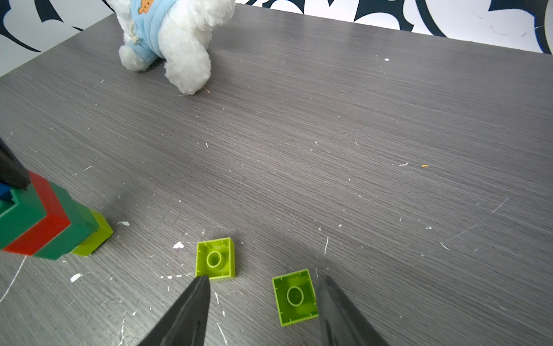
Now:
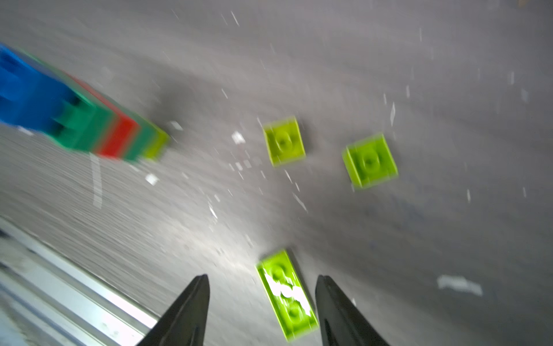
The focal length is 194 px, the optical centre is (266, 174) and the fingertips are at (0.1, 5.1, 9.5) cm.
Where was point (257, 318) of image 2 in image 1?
out of view
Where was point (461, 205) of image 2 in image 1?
out of view
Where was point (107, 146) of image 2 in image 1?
[19, 244]
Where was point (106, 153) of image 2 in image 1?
[18, 250]
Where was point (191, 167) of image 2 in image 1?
[120, 269]
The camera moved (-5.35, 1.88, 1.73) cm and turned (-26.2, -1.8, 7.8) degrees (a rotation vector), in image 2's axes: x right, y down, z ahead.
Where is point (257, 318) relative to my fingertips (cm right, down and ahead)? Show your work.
Same point in image 1: out of view, so can't triangulate
Depth by eye ≈ 18.5 cm
Right of the camera ≈ -0.9 cm
Down from the camera ≈ 12.8 cm
From the fingertips = (right, down, depth) - fingertips = (-0.9, 12.8, 18.5) - (0.1, 5.1, 9.5) = (-1.0, 7.7, 9.0) cm
Would the fingertips close on that exact spot? no
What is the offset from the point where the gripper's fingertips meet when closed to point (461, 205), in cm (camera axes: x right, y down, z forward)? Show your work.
Same point in image 1: out of view, so can't triangulate
Depth by eye ≈ 17.0 cm
Right of the camera ≈ 17.2 cm
Down from the camera ≈ 2.5 cm
From the fingertips = (right, down, depth) - fingertips = (17.2, 2.5, 17.0) - (0.1, 5.1, 9.5) = (17.1, -2.6, 7.5) cm
Would the fingertips close on that exact spot? no
